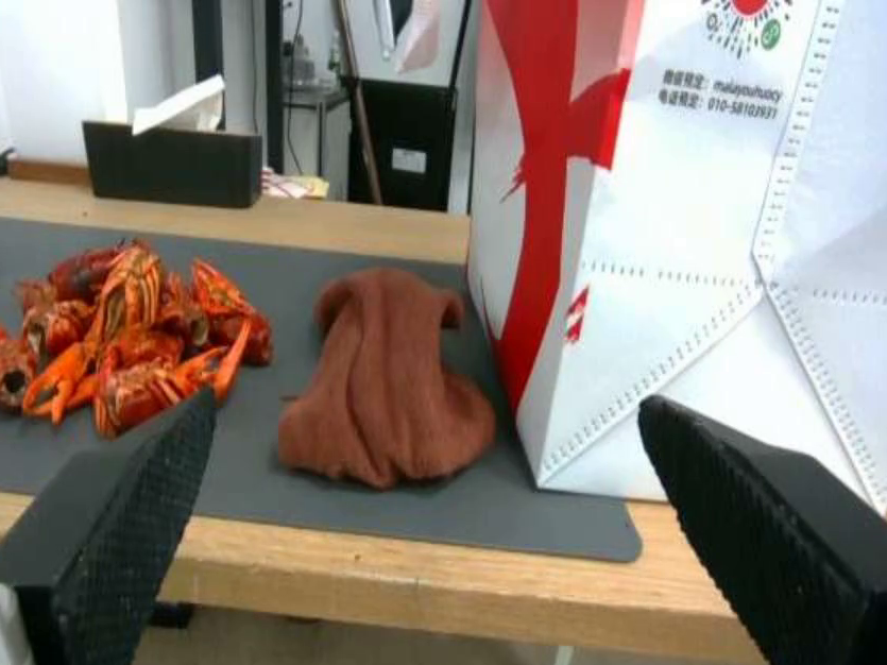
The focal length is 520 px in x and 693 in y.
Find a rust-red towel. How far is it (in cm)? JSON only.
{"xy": [387, 384], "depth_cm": 28.8}
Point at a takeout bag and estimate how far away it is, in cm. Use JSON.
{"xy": [679, 234], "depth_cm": 24.7}
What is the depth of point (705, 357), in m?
0.269
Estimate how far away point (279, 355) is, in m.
0.401
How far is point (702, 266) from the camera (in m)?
0.253
